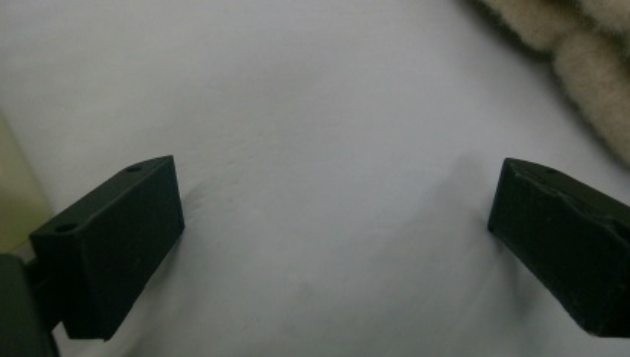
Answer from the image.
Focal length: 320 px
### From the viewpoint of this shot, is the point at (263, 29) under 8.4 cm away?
nope

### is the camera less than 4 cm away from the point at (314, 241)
nope

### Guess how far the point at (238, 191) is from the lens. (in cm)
10.2 cm

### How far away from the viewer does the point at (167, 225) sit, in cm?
8.0 cm

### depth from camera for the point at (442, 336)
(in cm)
8.7 cm

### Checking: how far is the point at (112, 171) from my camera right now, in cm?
10.4 cm

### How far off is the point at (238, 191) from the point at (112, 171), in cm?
4.2 cm

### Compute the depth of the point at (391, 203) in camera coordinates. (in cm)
10.2 cm

